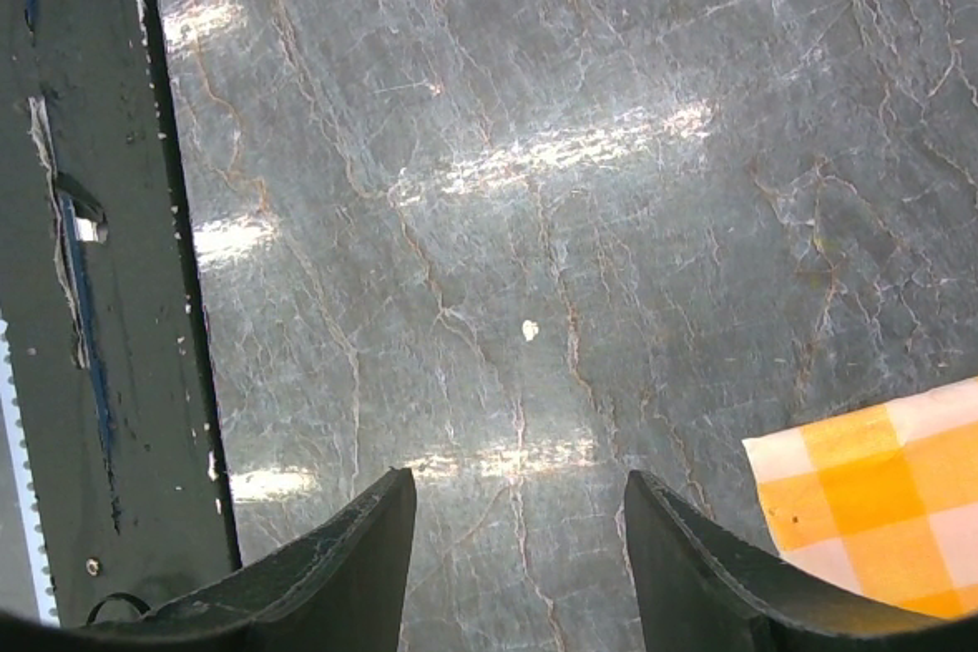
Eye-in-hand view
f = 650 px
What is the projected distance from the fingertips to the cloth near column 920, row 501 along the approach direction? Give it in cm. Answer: 2.5 cm
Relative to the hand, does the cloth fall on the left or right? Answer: right
